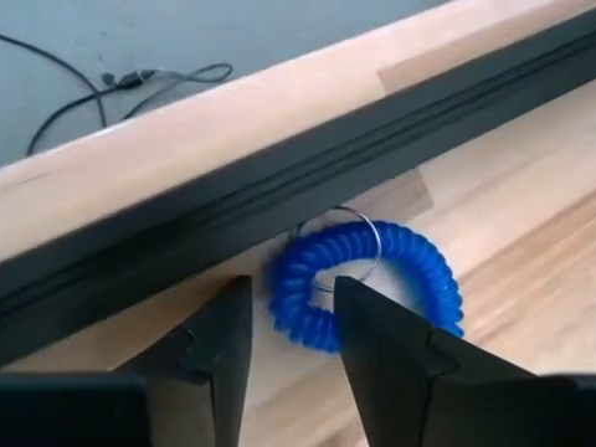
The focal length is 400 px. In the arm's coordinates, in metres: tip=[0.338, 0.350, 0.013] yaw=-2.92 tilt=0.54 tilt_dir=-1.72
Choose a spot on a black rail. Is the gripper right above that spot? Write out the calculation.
Black rail: pixel (231, 211)
Spot straight below the gripper: (296, 297)
Offset right in the picture ≈ -0.020 m
Offset up in the picture ≈ 0.020 m
Picture right, in the arm's axes = (cos(yaw), sin(yaw)) = (cos(-2.92), sin(-2.92)) = (-0.976, -0.220)
Picture up, in the arm's axes = (-sin(yaw), cos(yaw)) = (0.220, -0.976)
Move = offset right × picture right + offset up × picture up = -0.020 × (-0.976, -0.220) + 0.020 × (0.220, -0.976) = (0.024, -0.015) m
Goal = tip + move = (0.338, 0.350) + (0.024, -0.015) = (0.362, 0.335) m
Length of the move = √(0.024² + (-0.015)²) = 0.028 m
Lined up (within 0.02 m)? 0.028 ≥ 0.02, so no
